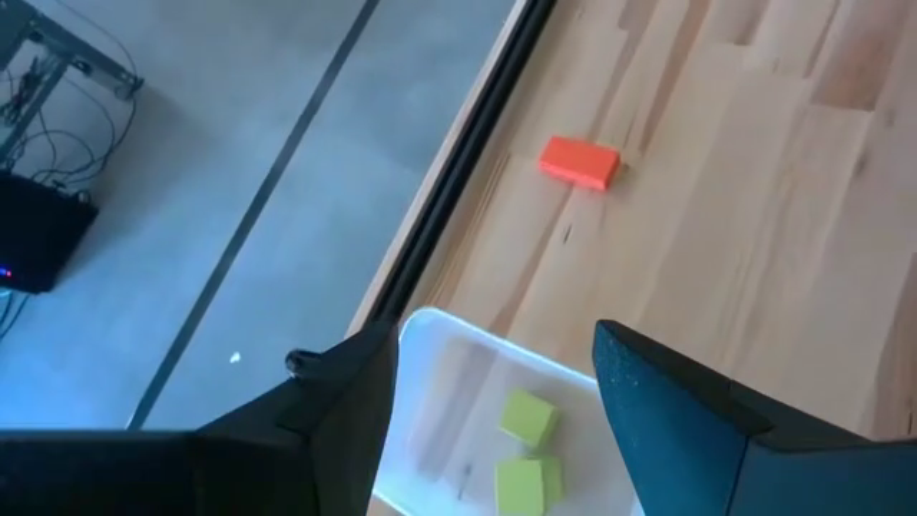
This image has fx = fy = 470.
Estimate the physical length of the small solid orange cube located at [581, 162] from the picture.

My estimate is 62 mm.

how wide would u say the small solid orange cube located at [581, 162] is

It measures about 35 mm.

